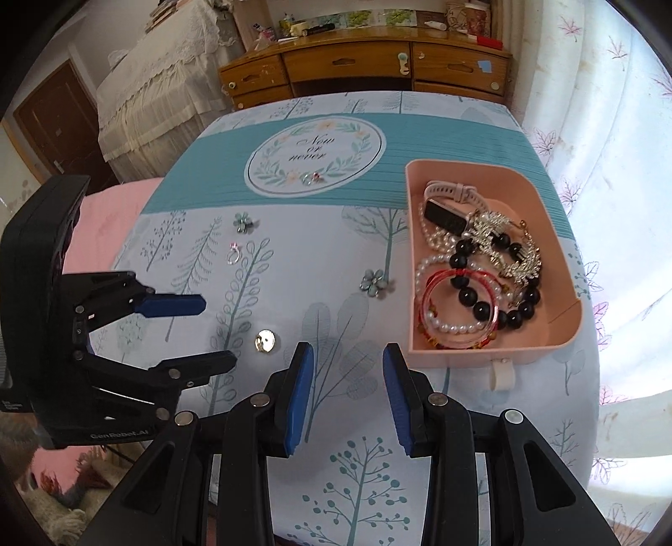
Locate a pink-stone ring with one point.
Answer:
(233, 253)

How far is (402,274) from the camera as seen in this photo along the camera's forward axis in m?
0.22

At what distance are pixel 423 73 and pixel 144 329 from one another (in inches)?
41.17

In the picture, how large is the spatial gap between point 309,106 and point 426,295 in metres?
0.44

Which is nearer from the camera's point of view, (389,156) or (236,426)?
(236,426)

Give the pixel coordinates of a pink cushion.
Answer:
[105,210]

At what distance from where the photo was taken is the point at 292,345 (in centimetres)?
20.4

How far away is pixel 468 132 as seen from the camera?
0.31 m

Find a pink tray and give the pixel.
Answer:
(562, 341)

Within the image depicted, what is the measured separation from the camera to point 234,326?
220mm

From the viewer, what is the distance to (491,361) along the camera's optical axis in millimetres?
147

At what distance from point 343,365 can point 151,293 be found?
15.8cm

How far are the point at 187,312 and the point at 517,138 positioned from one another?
49.2 centimetres

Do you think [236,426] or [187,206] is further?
[187,206]

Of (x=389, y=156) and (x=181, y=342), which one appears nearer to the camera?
(x=181, y=342)

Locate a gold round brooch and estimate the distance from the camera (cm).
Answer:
(265, 340), 20.8 cm

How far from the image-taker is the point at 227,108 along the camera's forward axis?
3.231 ft

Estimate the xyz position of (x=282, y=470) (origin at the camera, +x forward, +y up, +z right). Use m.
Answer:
(0.157, -0.140, -0.050)

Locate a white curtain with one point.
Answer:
(622,126)

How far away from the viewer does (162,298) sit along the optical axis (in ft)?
0.51

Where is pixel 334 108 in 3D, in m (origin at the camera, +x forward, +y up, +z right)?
(0.389, 0.331, -0.022)

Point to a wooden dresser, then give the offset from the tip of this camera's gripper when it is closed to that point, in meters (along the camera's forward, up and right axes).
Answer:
[366, 67], offset (0.557, 0.849, 0.068)

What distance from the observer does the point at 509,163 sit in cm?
26.7
